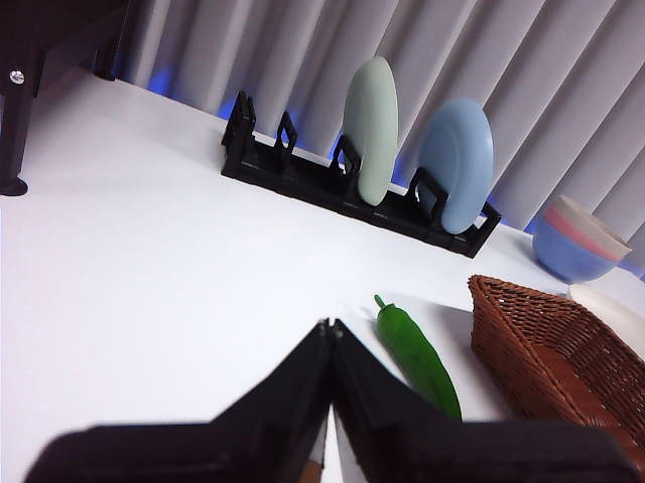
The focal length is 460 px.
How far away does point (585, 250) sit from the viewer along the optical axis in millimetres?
767

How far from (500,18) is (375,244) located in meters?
0.471

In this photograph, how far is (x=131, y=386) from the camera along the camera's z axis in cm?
26.3

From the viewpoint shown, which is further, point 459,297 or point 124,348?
point 459,297

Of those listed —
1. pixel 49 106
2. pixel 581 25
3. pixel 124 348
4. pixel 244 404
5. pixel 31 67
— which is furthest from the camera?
pixel 581 25

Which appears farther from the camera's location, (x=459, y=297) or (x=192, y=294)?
(x=459, y=297)

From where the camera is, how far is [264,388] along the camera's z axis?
8.9 centimetres

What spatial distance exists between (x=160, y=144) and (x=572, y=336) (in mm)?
530

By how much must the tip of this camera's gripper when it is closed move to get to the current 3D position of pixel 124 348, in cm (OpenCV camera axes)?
(-12.7, 3.9, 15.0)

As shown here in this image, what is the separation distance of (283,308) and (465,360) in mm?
189

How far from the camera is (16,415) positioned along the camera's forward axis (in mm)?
223

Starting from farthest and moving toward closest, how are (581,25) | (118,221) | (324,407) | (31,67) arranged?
(581,25) → (118,221) → (31,67) → (324,407)

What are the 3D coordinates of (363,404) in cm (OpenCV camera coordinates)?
(0.6, 2.9, 8.3)

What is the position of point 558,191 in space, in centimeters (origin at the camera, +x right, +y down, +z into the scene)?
(49.3, -10.9, 99.2)

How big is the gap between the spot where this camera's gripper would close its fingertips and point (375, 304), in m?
0.335

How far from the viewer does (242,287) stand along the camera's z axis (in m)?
0.388

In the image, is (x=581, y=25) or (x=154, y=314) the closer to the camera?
(x=154, y=314)

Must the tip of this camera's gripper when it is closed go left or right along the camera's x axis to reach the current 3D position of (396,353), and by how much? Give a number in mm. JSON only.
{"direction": "right", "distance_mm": 58}

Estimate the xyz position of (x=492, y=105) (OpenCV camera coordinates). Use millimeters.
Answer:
(305, -259, 867)

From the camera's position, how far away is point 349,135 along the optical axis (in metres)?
0.647

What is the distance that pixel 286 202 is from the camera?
573 mm

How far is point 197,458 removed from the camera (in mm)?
52

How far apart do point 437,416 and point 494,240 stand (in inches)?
31.84

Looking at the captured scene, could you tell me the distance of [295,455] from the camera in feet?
0.252

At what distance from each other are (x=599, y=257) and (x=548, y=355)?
34.1cm

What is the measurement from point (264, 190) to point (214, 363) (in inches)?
12.11

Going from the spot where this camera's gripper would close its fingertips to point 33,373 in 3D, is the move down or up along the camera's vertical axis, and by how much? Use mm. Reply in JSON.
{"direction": "down", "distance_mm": 43}
